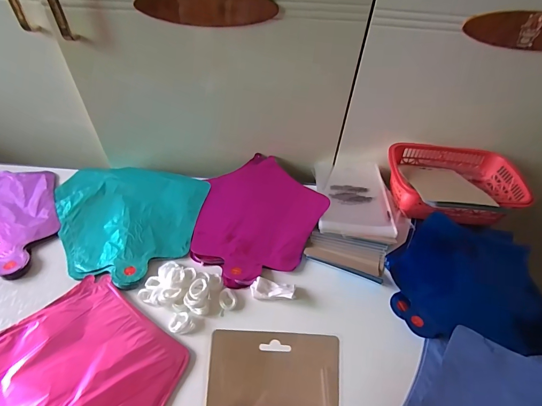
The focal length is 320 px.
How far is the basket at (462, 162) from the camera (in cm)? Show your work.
Edges: (389, 181), (533, 195)
Actual size ≈ 25.6 cm
Apparent size = √((533 - 389)² + (195 - 181)²) = 145 px
Depth = focal length · actual size / apparent size = 320 · 25.6 / 145 = 56.5 cm
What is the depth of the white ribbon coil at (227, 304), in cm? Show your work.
Edges: (222, 290), (223, 316)
Actual size ≈ 3.5 cm
Apparent size = √((223 - 222)² + (316 - 290)²) = 26 px
Depth = focal length · actual size / apparent size = 320 · 3.5 / 26 = 43.1 cm
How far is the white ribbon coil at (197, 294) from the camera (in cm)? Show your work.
Edges: (199, 277), (199, 315)
Actual size ≈ 5.0 cm
Apparent size = 315 - 277 = 38 px
Depth = focal length · actual size / apparent size = 320 · 5.0 / 38 = 42.1 cm
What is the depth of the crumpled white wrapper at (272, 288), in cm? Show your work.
Edges: (250, 286), (294, 296)
Actual size ≈ 6.2 cm
Apparent size = √((294 - 250)² + (296 - 286)²) = 45 px
Depth = focal length · actual size / apparent size = 320 · 6.2 / 45 = 44.1 cm
